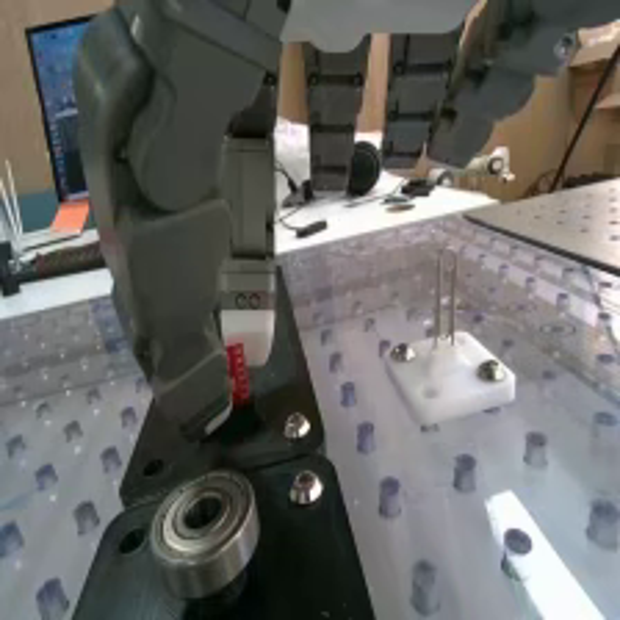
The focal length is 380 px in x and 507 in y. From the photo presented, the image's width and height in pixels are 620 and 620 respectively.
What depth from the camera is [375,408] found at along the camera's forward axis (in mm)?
151

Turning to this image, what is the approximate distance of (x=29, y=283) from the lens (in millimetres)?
761

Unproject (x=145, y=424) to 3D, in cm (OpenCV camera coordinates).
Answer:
(-6.7, 3.5, 15.0)

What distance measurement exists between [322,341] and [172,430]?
0.283 feet

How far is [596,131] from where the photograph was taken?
2.651 meters

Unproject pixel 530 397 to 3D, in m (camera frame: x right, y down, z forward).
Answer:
(0.081, 0.025, 0.141)

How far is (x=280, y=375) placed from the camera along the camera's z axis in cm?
16.4

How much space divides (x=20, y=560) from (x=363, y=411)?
11.9 centimetres

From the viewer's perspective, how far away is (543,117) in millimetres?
2789

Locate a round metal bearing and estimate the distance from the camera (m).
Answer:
[208, 524], 0.084 m

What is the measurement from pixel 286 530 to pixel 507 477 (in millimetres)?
67

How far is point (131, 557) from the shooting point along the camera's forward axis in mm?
97

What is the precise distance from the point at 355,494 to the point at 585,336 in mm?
124

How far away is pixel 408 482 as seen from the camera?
0.386ft

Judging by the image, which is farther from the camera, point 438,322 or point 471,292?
point 471,292

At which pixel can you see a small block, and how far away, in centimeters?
[455, 391], 14.0 centimeters

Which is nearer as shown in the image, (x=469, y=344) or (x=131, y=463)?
(x=131, y=463)

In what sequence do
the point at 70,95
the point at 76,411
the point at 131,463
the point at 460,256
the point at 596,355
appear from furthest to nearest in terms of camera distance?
the point at 70,95, the point at 460,256, the point at 76,411, the point at 596,355, the point at 131,463

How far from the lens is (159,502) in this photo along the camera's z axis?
11.3 cm

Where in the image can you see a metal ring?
[239,516]
